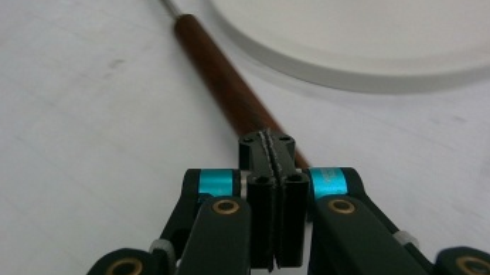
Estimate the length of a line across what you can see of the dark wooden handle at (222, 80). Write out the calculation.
Physical size ≈ 1.5 cm
Endpoints: (210, 90), (236, 70)
Size in pixels = √((236 - 210)² + (90 - 70)²) = 33 px
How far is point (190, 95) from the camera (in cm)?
15.9
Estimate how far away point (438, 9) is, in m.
0.151
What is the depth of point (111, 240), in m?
0.125
